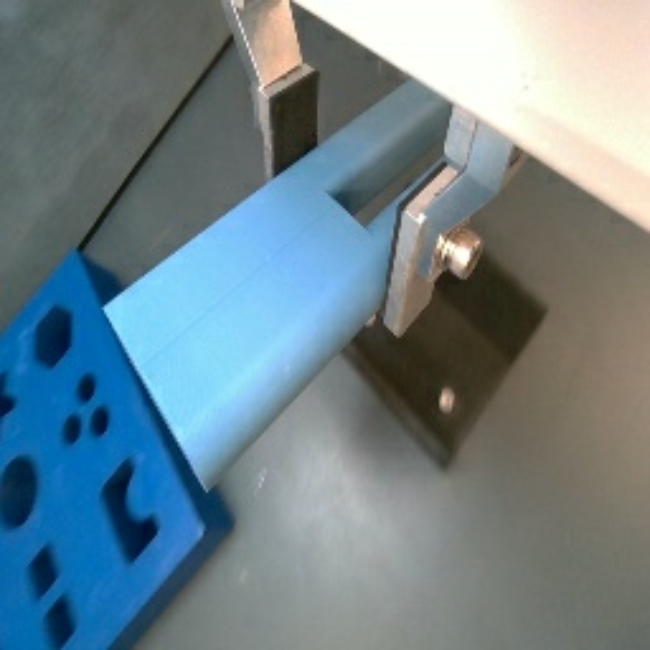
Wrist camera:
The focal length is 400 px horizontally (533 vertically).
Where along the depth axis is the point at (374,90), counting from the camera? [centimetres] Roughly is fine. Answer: approx. 37 centimetres
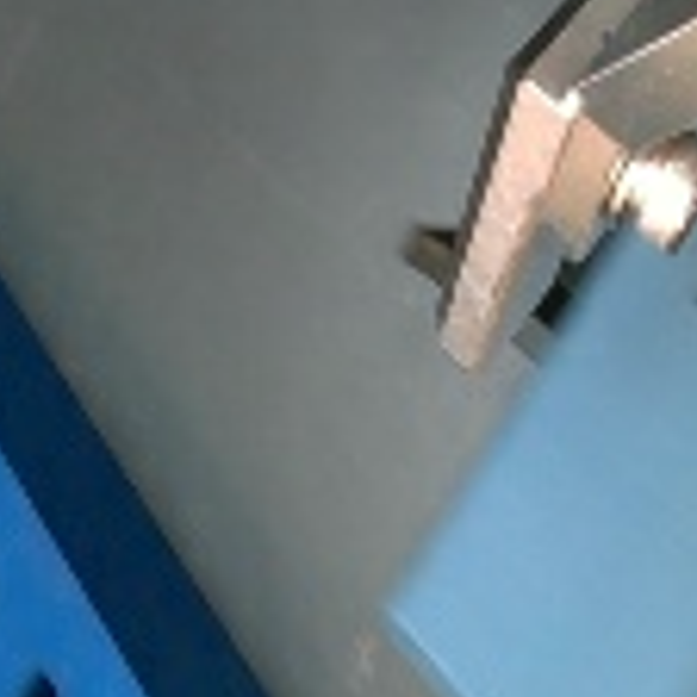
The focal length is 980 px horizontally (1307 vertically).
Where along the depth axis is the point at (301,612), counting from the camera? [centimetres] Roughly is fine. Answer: approx. 32 centimetres
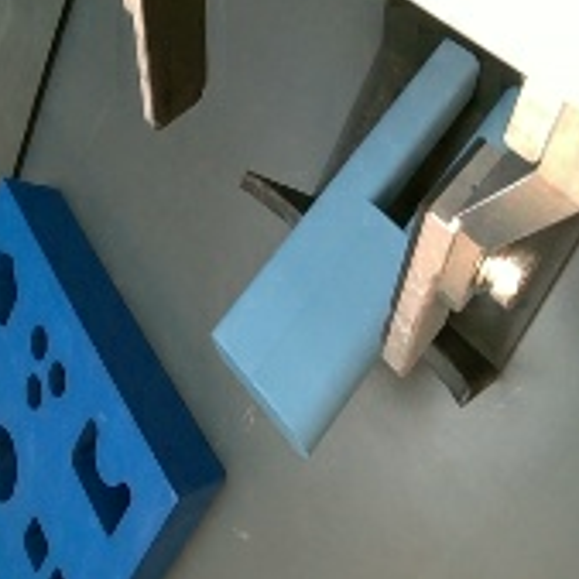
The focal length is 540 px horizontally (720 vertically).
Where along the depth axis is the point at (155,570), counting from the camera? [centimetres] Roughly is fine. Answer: approx. 34 centimetres
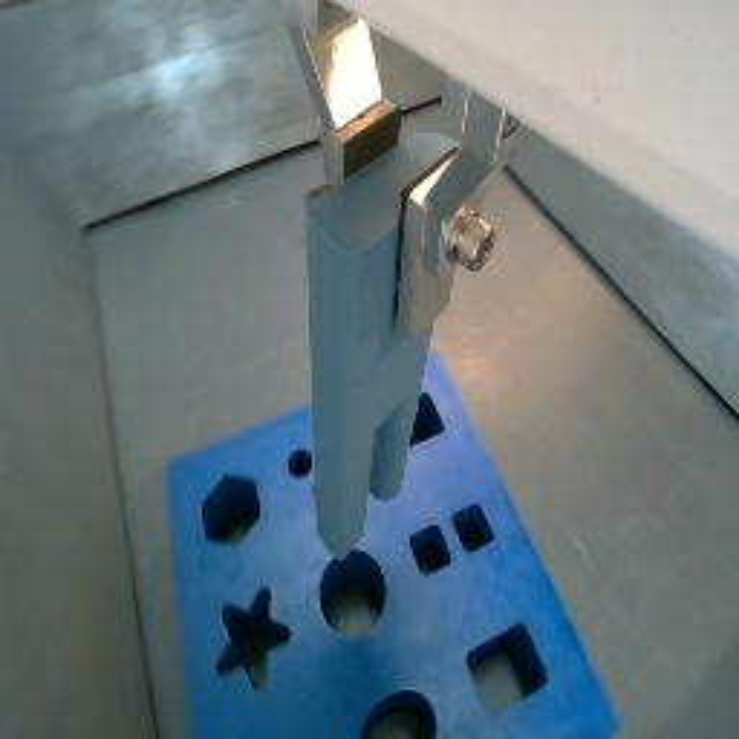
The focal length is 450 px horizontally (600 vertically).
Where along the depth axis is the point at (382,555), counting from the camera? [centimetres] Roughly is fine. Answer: approx. 30 centimetres
